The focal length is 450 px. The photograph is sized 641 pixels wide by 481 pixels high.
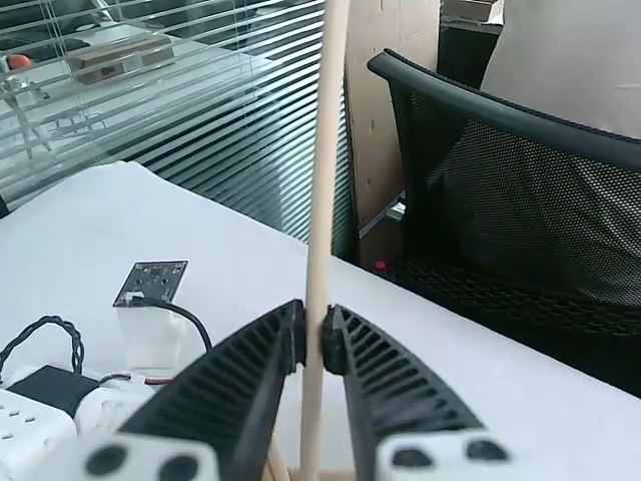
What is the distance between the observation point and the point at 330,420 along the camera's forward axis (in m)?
0.365

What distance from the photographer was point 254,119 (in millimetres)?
902

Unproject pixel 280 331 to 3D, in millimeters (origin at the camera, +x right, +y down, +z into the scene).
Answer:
(-13, 24, 120)

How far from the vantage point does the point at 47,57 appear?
57.7 centimetres

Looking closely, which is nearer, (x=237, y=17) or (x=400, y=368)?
(x=400, y=368)

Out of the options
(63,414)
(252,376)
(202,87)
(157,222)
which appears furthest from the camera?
(202,87)

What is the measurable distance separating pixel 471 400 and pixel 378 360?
12.30 inches

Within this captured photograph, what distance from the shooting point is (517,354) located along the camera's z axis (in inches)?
16.48

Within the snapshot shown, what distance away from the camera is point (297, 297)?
471mm

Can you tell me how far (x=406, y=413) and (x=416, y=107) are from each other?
0.480m

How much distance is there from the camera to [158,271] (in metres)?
0.301

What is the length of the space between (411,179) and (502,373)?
317mm

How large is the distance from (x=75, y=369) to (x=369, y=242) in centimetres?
104.0

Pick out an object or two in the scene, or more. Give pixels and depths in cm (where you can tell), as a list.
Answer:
- small black board [150, 283]: 29.2 cm
- single upright chopstick [328, 150]
- black mesh chair [521, 189]

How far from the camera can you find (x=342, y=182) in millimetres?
1169

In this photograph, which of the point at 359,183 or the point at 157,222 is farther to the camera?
the point at 359,183

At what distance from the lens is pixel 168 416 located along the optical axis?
0.088m

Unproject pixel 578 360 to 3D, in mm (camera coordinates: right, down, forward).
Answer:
(323, 156, 592)
